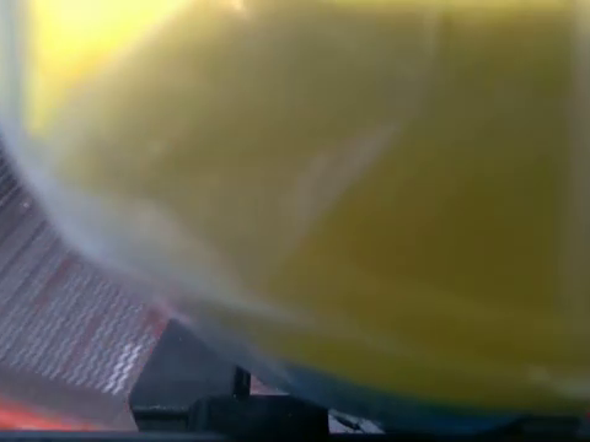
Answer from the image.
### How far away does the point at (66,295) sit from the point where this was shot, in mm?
It's roughly 490 mm from the lens.

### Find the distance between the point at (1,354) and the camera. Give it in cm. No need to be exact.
Estimated at 45 cm.

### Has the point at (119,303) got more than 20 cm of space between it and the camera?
yes

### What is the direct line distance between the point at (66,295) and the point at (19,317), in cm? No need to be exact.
Around 6 cm.

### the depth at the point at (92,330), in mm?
The point at (92,330) sits about 461 mm away.

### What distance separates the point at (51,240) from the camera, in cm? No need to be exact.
About 54 cm.

